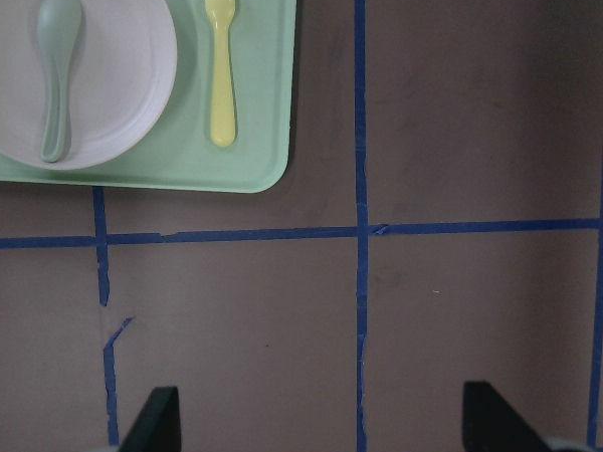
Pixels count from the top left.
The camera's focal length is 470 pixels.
lateral correction for the yellow fork at (226, 5) - left 6 cm
lateral correction for the matte grey-green spoon at (61, 9) - left 20 cm
lateral correction for the plate at (124, 65) - left 16 cm
the matte grey-green spoon at (61, 9) depth from viewpoint - 40 cm
the plate at (124, 65) range from camera - 41 cm
fingertips to the yellow fork at (226, 5) along approach axis - 27 cm
